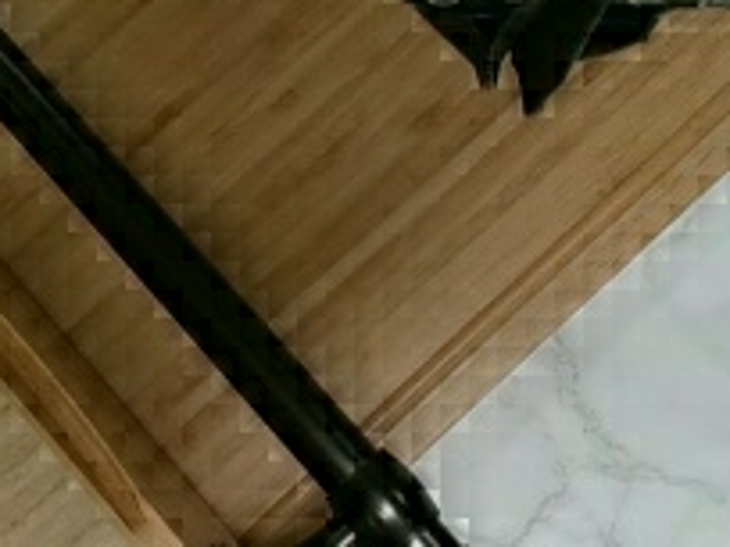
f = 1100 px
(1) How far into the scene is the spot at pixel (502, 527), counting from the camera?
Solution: around 43.2 centimeters
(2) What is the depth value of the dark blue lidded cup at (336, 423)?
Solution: dark blue lidded cup not found
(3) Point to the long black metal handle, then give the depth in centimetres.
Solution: (162, 266), 35.9 centimeters
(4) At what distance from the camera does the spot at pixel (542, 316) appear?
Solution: around 43.2 centimeters
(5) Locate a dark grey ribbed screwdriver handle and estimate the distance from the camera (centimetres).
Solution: not visible
